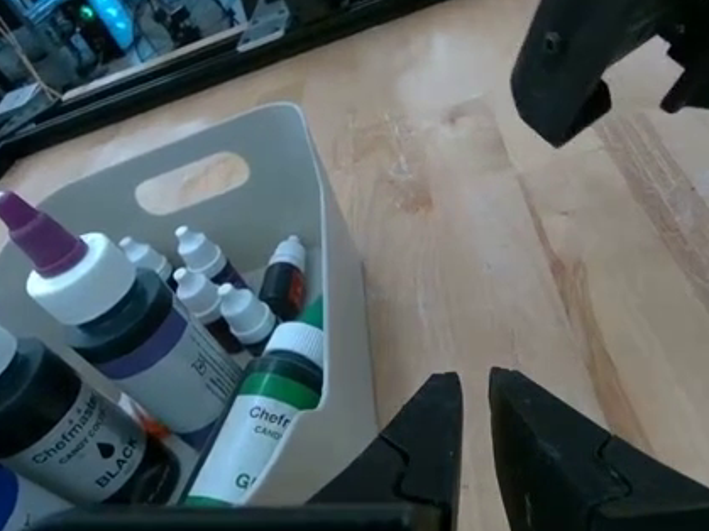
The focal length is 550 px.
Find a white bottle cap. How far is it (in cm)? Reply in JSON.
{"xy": [78, 296], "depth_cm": 15.8}
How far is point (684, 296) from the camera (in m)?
0.205
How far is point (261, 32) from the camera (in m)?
0.539
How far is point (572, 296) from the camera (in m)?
0.222
